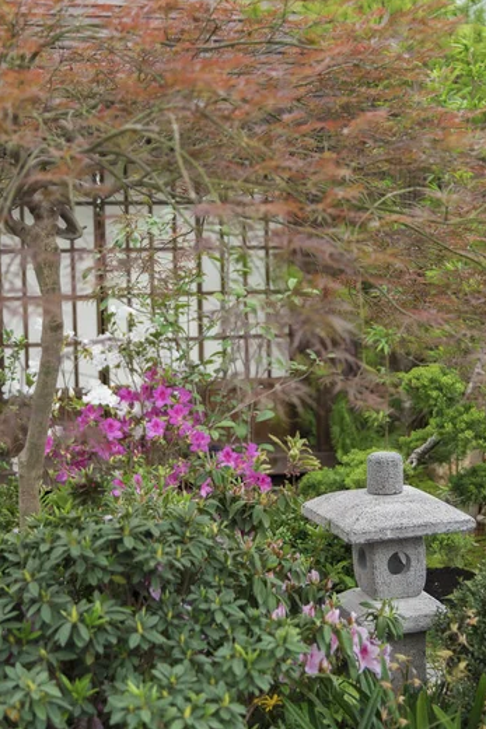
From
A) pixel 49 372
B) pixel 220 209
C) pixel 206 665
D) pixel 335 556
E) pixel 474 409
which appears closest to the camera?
pixel 220 209

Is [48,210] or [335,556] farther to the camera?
[335,556]

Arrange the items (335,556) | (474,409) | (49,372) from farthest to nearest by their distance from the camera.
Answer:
(474,409) → (335,556) → (49,372)

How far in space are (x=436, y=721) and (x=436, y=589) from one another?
2.32 metres

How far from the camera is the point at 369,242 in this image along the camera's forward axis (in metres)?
2.66

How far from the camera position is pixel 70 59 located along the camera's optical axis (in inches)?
113

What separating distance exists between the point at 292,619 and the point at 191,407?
1.76 metres

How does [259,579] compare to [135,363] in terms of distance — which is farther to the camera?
[135,363]

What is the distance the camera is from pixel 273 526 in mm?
4856

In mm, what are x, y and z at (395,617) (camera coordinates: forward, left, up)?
(3082, -461, -766)

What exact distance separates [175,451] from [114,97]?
2434 mm

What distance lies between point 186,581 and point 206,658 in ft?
1.09

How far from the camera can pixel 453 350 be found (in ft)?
12.8

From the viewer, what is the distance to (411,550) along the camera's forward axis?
12.7 ft

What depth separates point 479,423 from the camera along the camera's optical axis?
225 inches

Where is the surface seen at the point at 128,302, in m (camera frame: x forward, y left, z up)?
(6.33, 0.71, 0.38)

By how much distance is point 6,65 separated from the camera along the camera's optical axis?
243 centimetres

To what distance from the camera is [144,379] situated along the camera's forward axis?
4.86 m

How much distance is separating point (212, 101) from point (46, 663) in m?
1.36

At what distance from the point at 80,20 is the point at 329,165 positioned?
2.71 ft

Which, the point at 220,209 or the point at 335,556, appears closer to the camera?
the point at 220,209

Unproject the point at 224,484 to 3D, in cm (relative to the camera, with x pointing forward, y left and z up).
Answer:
(332, 6, -39)

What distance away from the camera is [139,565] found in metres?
2.62
